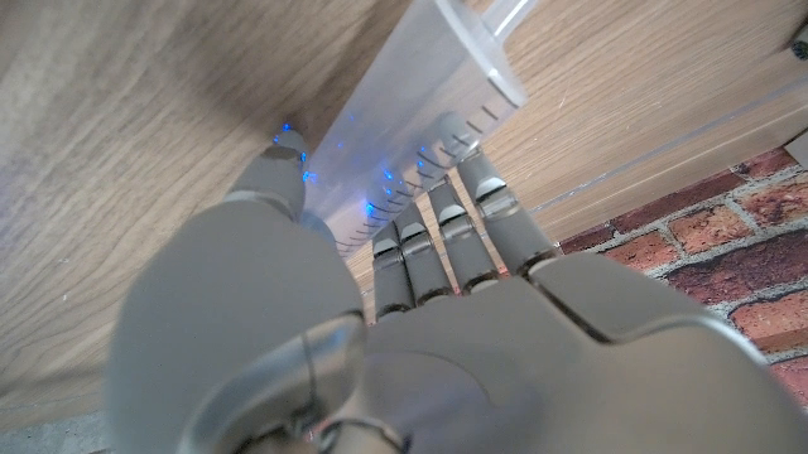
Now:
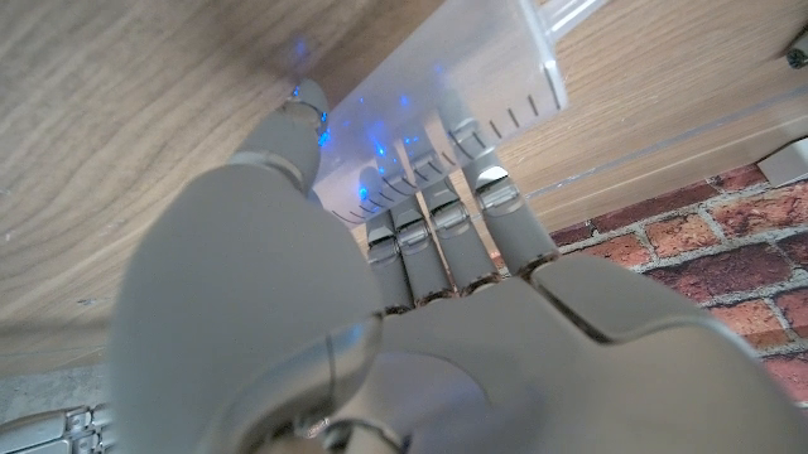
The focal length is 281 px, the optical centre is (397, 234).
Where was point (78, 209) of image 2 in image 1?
[123, 268]
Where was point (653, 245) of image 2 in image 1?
[680, 241]
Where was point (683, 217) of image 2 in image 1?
[709, 210]
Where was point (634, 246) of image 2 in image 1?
[659, 244]
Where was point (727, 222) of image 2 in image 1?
[759, 211]
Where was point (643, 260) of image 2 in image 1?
[670, 258]
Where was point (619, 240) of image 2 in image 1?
[642, 239]
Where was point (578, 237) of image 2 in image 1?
[599, 240]
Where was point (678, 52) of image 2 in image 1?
[674, 61]
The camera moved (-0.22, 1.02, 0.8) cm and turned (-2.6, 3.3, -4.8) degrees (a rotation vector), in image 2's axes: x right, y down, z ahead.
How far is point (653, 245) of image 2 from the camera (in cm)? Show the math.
Same point in image 1: (680, 241)
Lens distortion: small
Without the rotation = (680, 241) rotated by (2.6, -3.3, 4.8) degrees = (648, 250)
Disparity in x = 648 - 653 = -5 px, too small to triangulate
Depth by eye ≈ 47.7 cm
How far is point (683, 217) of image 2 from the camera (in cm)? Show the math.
Same point in image 1: (709, 210)
Lens distortion: small
Without the rotation = (709, 210) rotated by (2.6, -3.3, 4.8) degrees = (677, 223)
Disparity in x = 677 - 683 = -6 px, too small to triangulate
Depth by eye ≈ 47.5 cm
